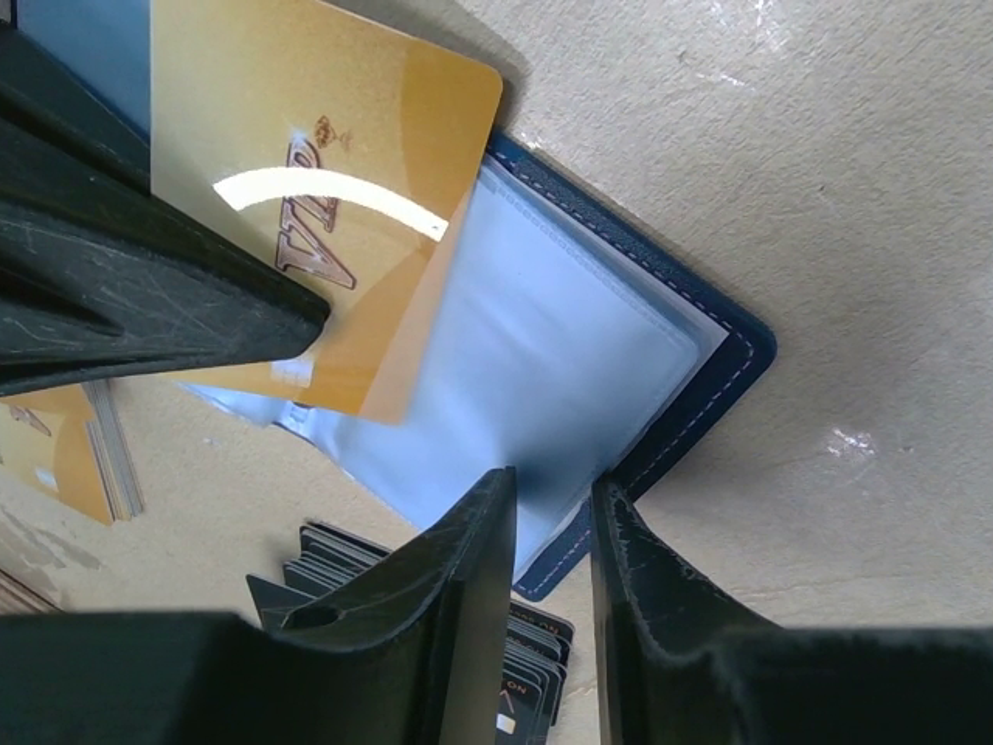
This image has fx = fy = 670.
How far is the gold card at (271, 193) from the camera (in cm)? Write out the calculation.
Real size: about 5.8 cm
Endpoints: (152, 169), (455, 232)
Size in the image = sqrt((455 - 152)^2 + (232 - 169)^2) = 309 px
Depth = focal length * real size / size in the image = 670 * 5.8 / 309 = 12.6 cm
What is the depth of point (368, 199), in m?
0.123
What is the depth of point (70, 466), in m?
0.213
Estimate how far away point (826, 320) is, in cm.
11.5
